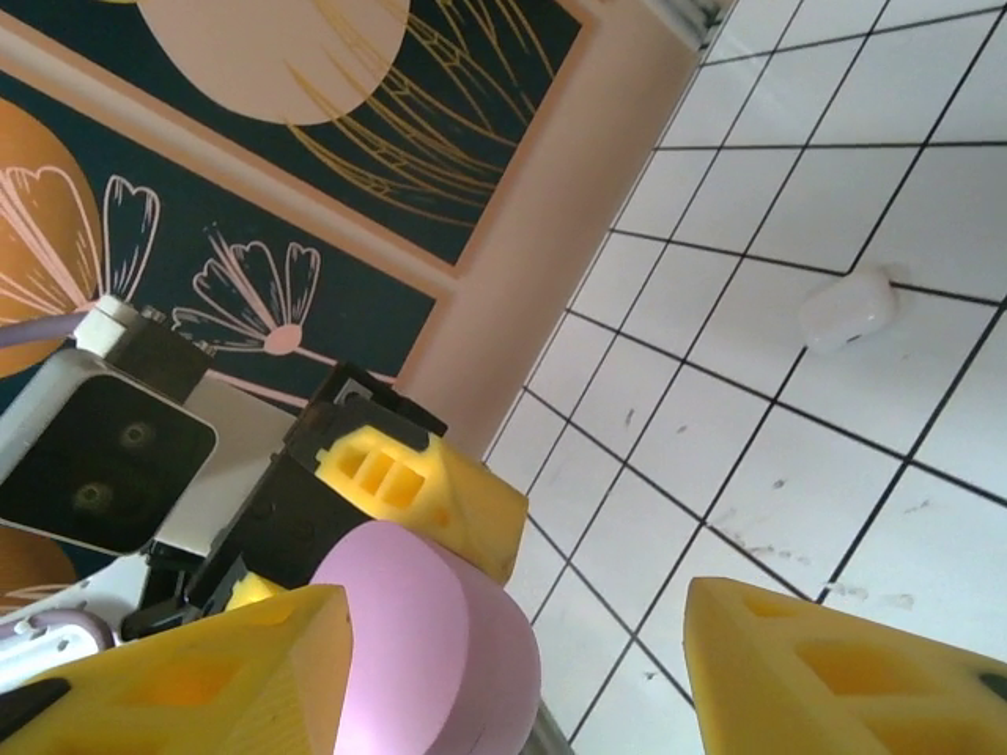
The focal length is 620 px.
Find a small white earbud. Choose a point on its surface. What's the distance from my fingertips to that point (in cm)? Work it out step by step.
Where the fingertips would meet: pixel (516, 613), depth ≈ 9.3 cm
Small white earbud: pixel (848, 307), depth ≈ 39.8 cm
Ahead = object depth - fingertip depth = 39.8 - 9.3 = 30.5 cm
Right of the fingertips ≈ 22.1 cm
Down from the fingertips ≈ -8.4 cm
Distance = sqrt(ahead^2 + right^2 + down^2) = sqrt(30.5^2 + 22.1^2 + (-8.4)^2) = 38.6 cm
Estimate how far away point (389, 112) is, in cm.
64.4
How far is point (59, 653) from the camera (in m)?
0.292
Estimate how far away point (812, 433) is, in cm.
40.6
